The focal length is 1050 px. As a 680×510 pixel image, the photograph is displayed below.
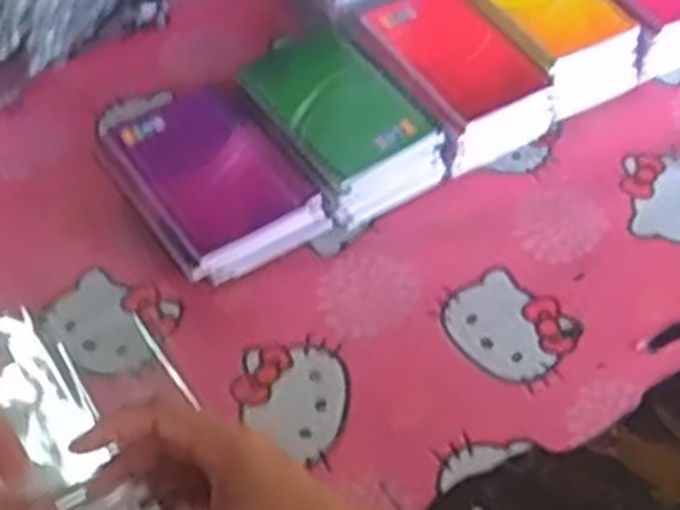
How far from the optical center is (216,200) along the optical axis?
68.3cm

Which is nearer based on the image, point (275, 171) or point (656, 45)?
point (275, 171)

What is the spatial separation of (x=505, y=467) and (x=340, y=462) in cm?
9.9

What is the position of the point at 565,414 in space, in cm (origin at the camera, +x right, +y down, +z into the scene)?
(13.9, 9.8, 65.7)

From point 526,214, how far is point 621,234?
2.62 inches

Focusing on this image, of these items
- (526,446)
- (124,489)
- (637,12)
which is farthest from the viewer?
(637,12)

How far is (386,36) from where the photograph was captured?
76.0 centimetres

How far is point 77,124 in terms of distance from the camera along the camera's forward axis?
78.6cm

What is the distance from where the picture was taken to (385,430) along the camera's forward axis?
64.6 cm

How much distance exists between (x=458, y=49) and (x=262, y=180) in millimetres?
193

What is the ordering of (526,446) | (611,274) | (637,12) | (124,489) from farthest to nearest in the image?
(637,12)
(611,274)
(526,446)
(124,489)

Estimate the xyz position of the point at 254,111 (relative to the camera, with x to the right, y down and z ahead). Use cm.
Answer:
(-5.9, -9.9, 71.7)

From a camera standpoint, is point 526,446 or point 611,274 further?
point 611,274

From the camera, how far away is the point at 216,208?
679mm

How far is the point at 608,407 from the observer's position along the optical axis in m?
0.66

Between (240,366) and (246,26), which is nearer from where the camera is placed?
(240,366)

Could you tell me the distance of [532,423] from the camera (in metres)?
0.65

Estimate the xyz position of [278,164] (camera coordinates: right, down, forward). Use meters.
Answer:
(-0.041, -0.060, 0.696)

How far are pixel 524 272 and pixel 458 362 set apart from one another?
0.289 ft

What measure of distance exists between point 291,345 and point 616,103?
1.101 feet

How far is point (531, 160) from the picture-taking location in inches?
30.57

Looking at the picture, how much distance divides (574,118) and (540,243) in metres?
0.12

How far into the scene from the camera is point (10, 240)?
0.72m
